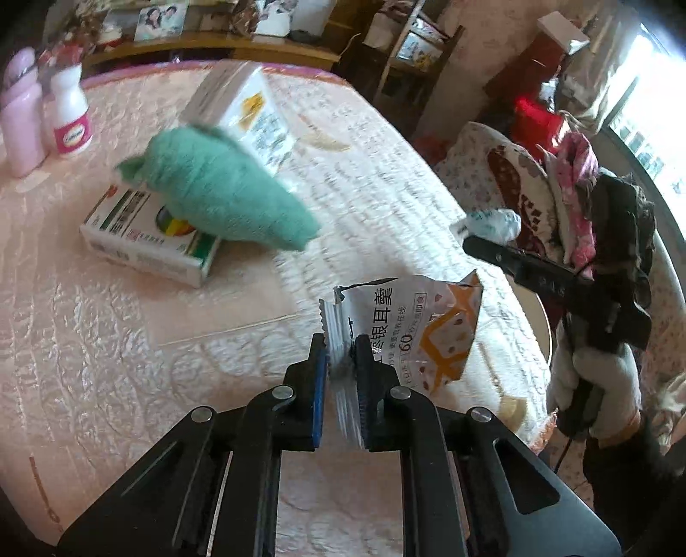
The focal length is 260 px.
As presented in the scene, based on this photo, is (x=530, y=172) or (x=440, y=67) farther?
(x=440, y=67)

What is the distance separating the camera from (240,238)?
5.73 inches

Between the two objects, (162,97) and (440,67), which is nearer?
(162,97)

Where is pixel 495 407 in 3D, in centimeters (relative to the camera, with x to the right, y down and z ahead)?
(14.1, 11.5, 18.9)

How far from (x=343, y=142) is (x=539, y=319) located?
55.2cm

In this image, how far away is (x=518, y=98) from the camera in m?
0.73

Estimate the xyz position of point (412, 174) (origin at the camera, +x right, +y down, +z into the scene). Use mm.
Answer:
(104, -151, 345)

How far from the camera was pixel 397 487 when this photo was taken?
130 mm

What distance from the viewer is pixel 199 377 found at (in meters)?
0.13

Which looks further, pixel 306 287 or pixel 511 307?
pixel 511 307

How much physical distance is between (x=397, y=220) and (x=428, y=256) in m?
0.05

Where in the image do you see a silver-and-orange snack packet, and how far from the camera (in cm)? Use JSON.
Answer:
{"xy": [412, 330], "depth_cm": 14.3}

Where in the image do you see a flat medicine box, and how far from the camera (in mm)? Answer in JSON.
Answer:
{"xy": [146, 240], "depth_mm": 127}

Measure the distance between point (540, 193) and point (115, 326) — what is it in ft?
3.15

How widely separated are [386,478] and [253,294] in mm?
150

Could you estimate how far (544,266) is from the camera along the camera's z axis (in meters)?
0.12

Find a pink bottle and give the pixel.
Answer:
(19, 124)

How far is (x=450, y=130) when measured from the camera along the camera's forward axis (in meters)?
1.34

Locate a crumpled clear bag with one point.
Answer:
(493,223)

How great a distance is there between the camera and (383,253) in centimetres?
23.3

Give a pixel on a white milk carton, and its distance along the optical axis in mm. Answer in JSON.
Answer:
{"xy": [245, 116], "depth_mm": 131}

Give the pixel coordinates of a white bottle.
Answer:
(71, 116)

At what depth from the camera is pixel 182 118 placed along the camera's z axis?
11.4 cm
